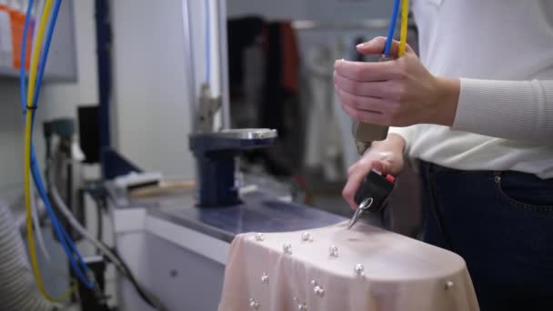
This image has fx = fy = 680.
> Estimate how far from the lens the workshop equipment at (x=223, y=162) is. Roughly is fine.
1.30 meters.
